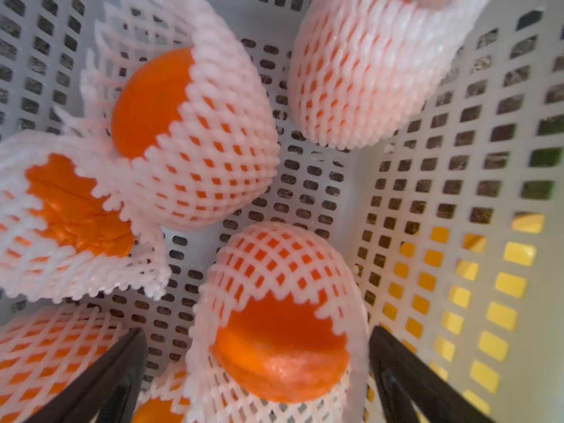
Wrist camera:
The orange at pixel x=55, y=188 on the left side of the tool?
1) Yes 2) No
1)
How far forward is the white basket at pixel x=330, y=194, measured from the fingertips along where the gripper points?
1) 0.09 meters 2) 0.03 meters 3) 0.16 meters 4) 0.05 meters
1)
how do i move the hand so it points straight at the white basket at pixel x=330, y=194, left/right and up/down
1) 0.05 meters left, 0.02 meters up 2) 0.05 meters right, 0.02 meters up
2)
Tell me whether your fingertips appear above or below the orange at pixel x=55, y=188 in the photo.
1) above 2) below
2)
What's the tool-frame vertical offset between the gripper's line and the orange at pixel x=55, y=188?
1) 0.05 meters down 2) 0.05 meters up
2)
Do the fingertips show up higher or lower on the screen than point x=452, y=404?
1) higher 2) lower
1)
